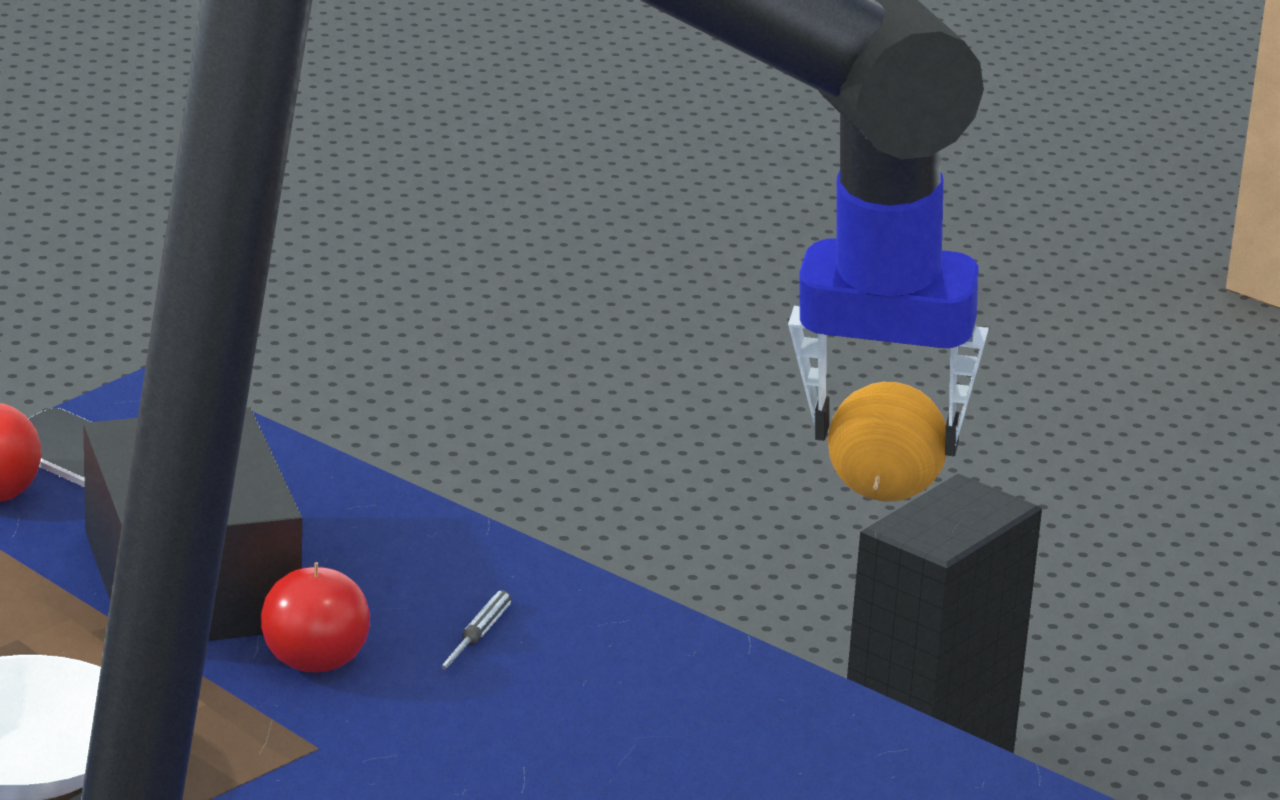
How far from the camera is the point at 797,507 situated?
433.9cm

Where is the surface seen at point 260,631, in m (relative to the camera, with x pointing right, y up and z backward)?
(-0.263, -0.160, -2.531)

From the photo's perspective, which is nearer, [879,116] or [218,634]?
[879,116]

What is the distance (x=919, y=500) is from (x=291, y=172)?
5.755 feet

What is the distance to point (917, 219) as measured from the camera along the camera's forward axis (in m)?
1.978

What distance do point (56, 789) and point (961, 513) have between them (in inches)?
58.12

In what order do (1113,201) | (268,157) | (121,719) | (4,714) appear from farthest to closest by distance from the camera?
1. (1113,201)
2. (4,714)
3. (121,719)
4. (268,157)

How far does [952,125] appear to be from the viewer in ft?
6.331

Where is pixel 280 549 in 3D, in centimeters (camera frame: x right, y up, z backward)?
(-24.7, -10.3, -250.6)

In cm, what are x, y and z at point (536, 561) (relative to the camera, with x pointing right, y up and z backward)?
(-7.5, -11.7, -264.7)

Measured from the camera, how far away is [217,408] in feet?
6.298

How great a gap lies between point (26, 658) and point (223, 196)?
64.6 cm

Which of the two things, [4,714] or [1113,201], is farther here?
[1113,201]

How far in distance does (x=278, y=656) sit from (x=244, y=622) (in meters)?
0.057

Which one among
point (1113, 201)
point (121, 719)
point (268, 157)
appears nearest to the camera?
point (268, 157)

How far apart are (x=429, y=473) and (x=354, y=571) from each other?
174.7cm

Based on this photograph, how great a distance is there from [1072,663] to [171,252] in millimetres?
2304

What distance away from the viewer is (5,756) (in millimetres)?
2373

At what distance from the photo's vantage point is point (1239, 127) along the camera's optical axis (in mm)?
5473

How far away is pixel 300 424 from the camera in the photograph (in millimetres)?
4462

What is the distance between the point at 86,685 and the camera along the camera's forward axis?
2.412 metres

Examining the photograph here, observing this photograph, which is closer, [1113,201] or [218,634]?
[218,634]

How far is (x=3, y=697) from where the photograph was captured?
241.1cm
